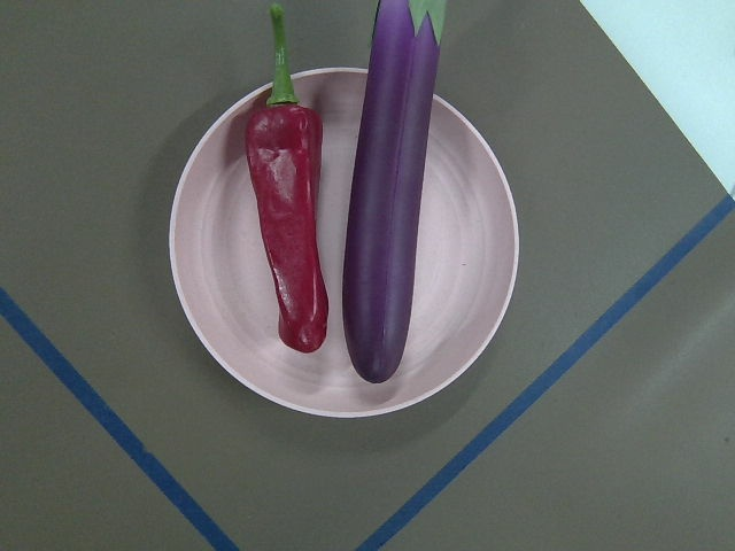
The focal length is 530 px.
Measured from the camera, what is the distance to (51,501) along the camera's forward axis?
302 mm

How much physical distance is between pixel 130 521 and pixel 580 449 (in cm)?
27.8

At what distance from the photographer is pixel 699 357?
0.358 m

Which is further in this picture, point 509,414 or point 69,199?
point 509,414

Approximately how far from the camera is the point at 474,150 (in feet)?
1.050

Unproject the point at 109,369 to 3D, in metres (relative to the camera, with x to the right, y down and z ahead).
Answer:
(-0.149, 0.053, 0.308)

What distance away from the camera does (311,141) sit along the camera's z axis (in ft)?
0.949

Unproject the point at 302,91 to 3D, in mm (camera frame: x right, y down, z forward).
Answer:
(-37, -107, 305)

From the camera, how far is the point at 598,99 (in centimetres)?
35.6

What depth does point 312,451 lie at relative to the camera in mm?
321

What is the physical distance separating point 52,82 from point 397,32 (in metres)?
0.203

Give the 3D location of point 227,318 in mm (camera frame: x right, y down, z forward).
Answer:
(-80, 23, 304)

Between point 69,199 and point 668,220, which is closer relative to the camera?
point 69,199

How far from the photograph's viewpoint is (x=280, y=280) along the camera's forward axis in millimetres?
285

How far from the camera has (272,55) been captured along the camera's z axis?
0.327m

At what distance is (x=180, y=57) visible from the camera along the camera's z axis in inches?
12.58

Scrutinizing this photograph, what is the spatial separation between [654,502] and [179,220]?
0.346 metres

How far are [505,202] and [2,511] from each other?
33.9cm

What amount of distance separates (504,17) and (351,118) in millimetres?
128

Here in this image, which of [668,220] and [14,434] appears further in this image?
[668,220]

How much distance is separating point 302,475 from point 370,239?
0.488 feet
